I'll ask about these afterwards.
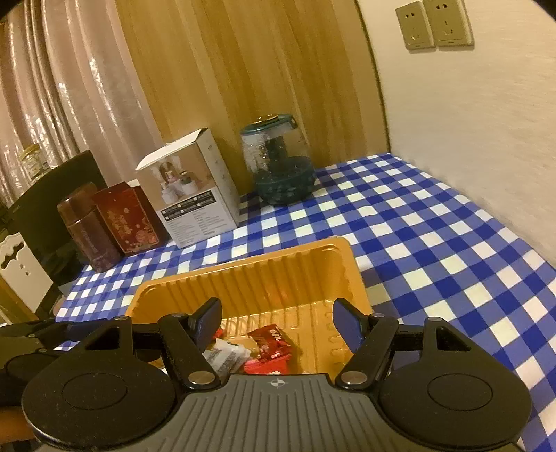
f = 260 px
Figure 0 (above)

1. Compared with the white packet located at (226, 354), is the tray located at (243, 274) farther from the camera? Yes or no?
yes
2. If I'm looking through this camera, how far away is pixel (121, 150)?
1240 mm
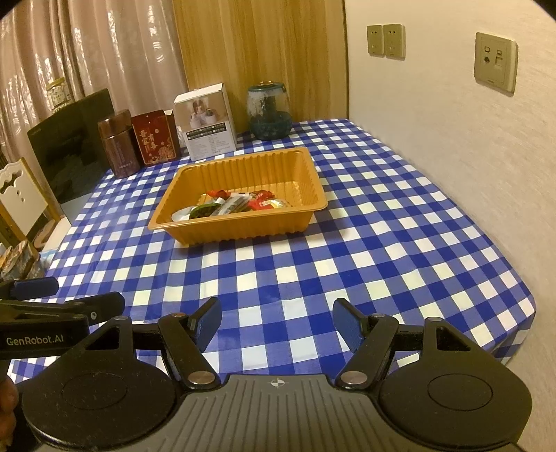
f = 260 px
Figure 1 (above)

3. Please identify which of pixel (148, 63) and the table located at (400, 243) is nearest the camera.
the table located at (400, 243)
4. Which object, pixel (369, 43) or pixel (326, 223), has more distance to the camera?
pixel (369, 43)
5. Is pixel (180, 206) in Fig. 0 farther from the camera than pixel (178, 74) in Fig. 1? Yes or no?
no
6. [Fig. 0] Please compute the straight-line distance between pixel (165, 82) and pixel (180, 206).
276 mm
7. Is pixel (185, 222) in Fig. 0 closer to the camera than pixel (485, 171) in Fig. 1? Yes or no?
no
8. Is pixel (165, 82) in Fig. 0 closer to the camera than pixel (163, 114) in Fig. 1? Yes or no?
yes
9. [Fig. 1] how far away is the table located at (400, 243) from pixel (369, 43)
558 mm
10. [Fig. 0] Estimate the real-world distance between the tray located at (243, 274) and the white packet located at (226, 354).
90 mm
